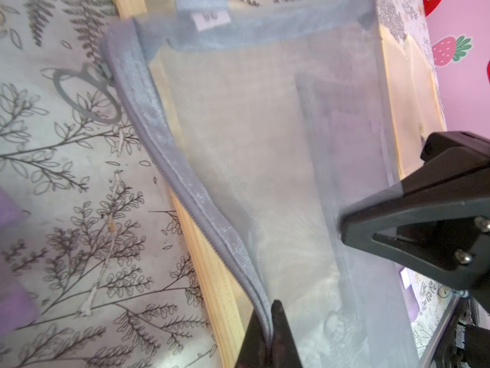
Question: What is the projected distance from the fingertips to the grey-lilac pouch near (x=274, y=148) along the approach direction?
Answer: 8.3 cm

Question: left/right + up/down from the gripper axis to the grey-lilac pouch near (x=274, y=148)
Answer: 0.3 cm to the right; 4.6 cm up

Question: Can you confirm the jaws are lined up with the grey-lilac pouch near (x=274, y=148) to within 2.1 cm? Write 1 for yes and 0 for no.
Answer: 0

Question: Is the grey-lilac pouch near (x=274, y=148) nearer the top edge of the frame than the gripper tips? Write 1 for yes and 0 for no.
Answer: 1

